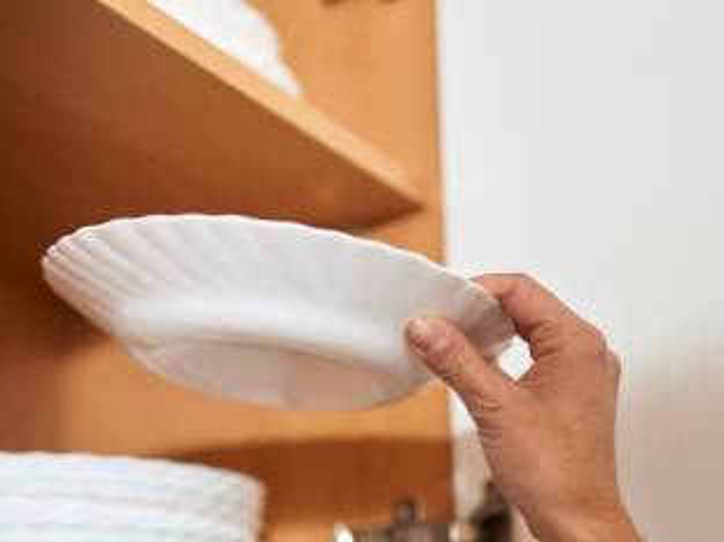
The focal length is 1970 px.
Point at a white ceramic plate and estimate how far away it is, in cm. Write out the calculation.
Location: (267, 304)
Edges: (43, 267), (510, 337)
Size in the image = √((510 − 43)² + (337 − 267)²) = 472 px
True size ≈ 24.9 cm
Depth = focal length × true size ÷ size in the image = 1970 × 24.9 ÷ 472 = 103.9 cm
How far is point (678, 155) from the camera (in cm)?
115.9
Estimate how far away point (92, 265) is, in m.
1.042
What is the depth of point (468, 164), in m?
1.270
